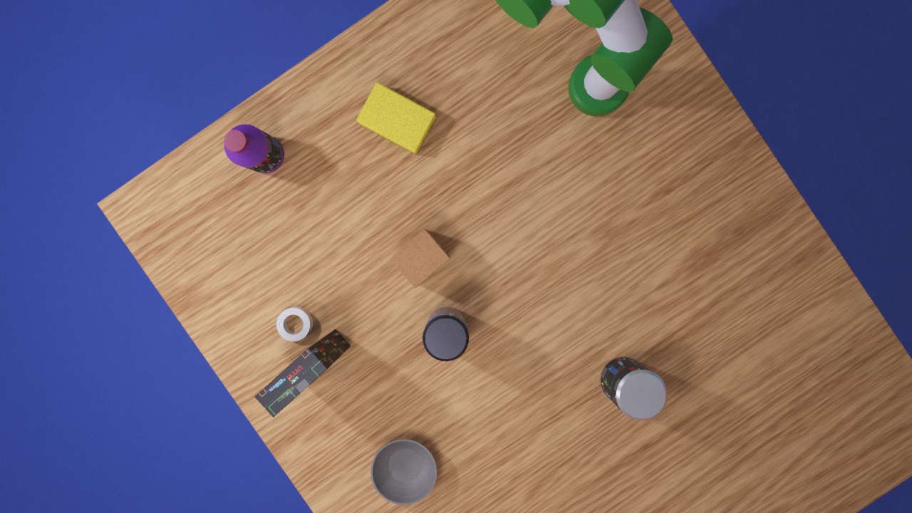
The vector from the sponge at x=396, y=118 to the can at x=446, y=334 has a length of 34.1 centimetres.
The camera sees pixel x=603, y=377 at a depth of 99.4 centimetres.
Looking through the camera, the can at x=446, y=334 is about 89.5 centimetres away.
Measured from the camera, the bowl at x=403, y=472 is 101.9 centimetres away.
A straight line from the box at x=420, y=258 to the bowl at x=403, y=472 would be 35.4 centimetres long.
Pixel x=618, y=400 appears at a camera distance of 91.1 centimetres.
